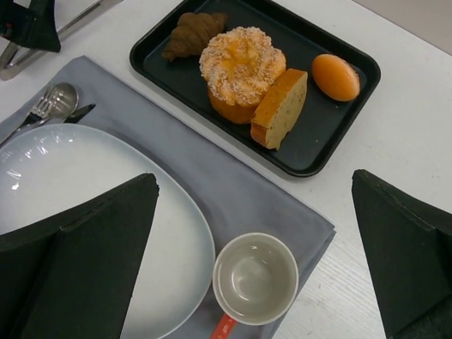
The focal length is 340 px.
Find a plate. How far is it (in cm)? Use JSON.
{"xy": [57, 166], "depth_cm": 44.2}
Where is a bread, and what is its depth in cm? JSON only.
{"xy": [278, 111], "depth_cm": 41.6}
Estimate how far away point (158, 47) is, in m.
0.545
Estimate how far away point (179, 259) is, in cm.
40.2
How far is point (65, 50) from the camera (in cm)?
53.2
